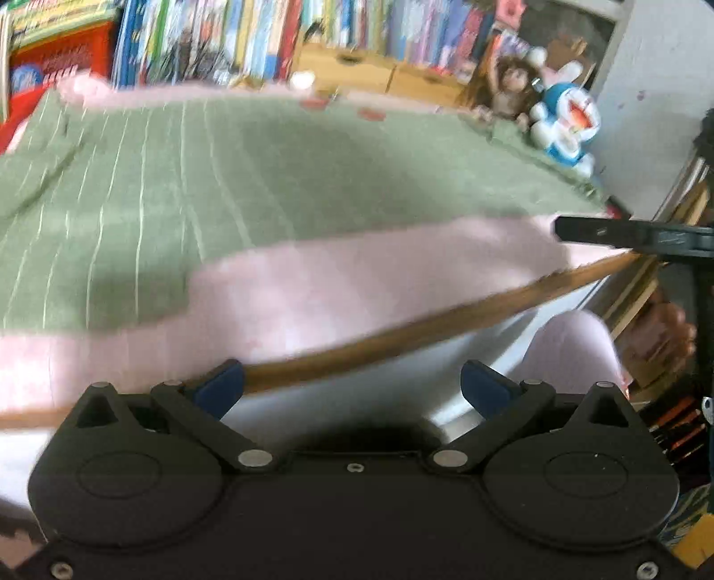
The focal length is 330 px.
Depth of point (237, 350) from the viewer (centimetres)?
Around 16.1 cm.
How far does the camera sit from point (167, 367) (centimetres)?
Around 14.2 cm.
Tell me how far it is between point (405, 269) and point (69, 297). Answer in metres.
Around 0.221 m.
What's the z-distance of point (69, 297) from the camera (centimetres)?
Around 13.9 cm.
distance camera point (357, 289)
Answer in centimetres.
Around 21.1 cm.
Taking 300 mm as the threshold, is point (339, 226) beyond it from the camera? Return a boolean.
False
